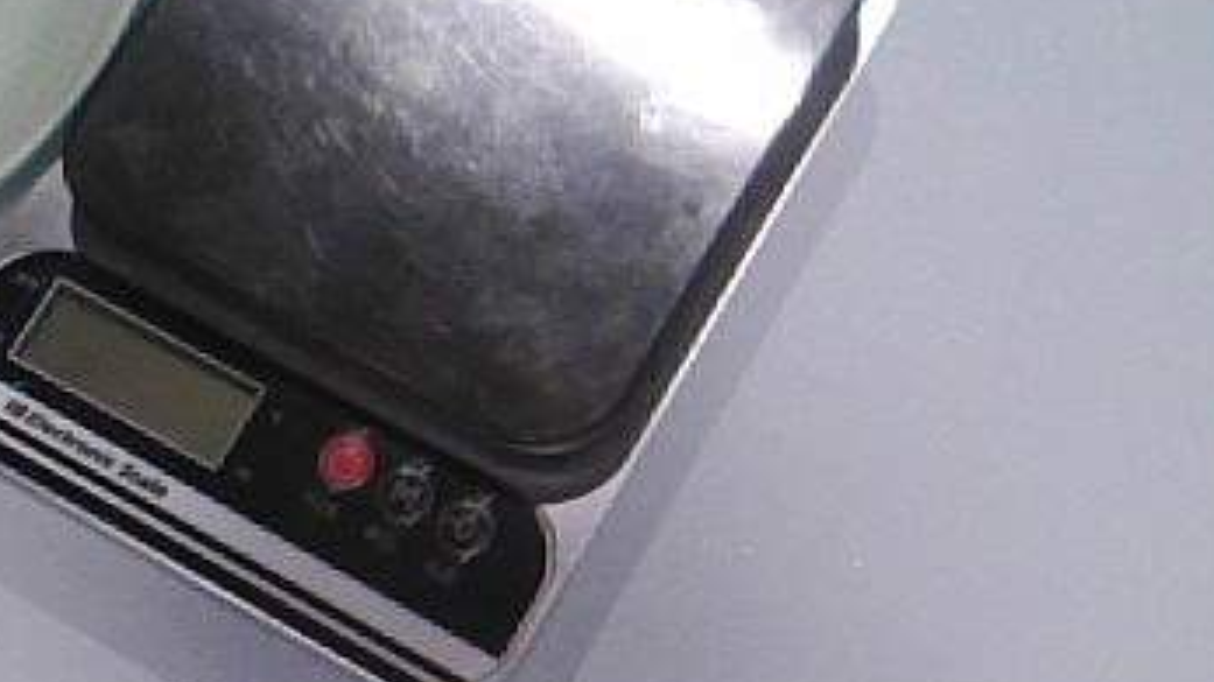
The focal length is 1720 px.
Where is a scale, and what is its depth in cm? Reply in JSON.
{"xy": [432, 159], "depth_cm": 36.4}
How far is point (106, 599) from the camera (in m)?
0.380
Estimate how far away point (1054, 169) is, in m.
0.394
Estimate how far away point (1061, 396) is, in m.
0.377
